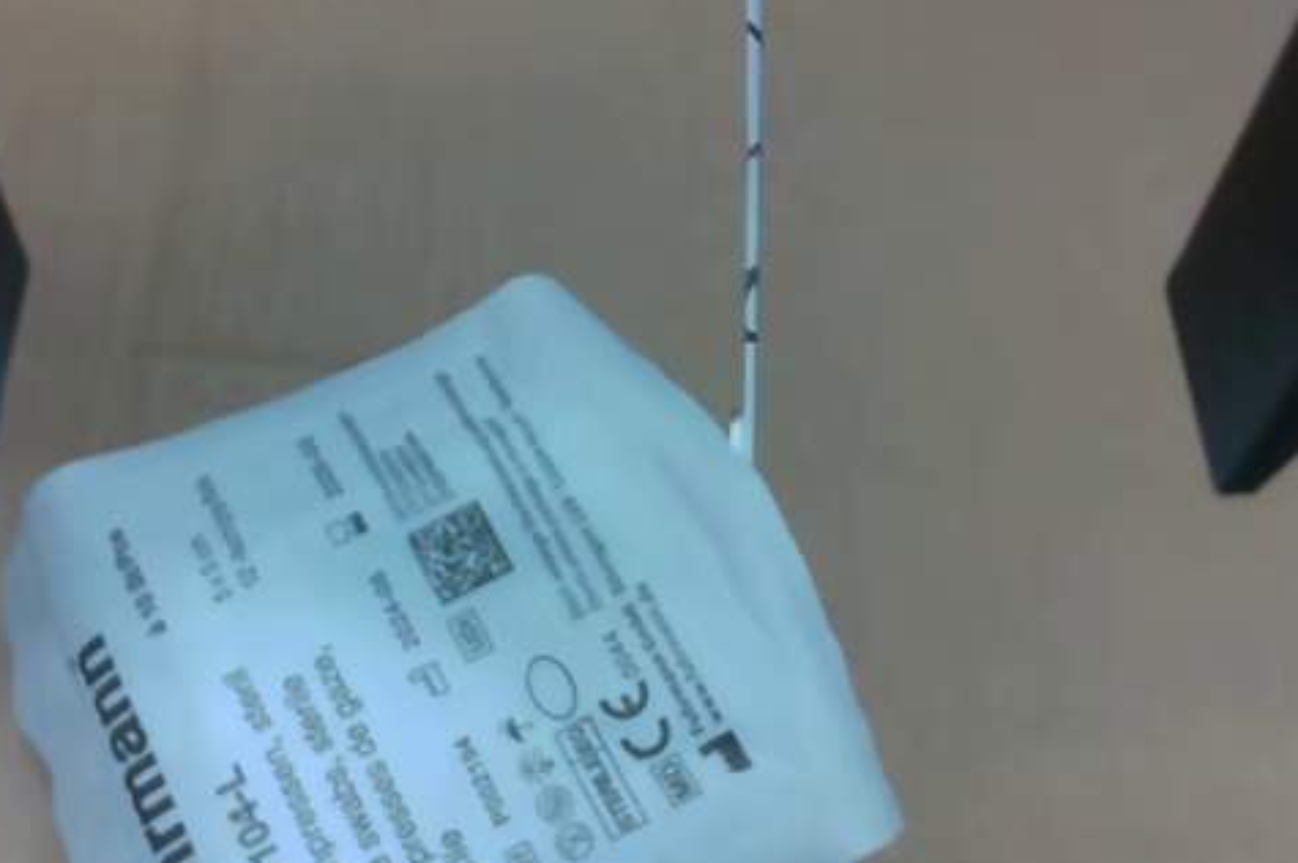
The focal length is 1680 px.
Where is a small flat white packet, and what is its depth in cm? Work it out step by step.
Position in the image: (438, 744)
Edge pixels: (68, 858), (801, 557)
Size in the image = √((801 - 68)² + (858 - 557)²) = 792 px
Physical size ≈ 8.1 cm
Distance = focal length × physical size / size in the image = 1680 × 8.1 / 792 = 17.2 cm
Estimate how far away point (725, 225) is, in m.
0.23
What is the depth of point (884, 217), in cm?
22.7
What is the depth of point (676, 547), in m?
0.17
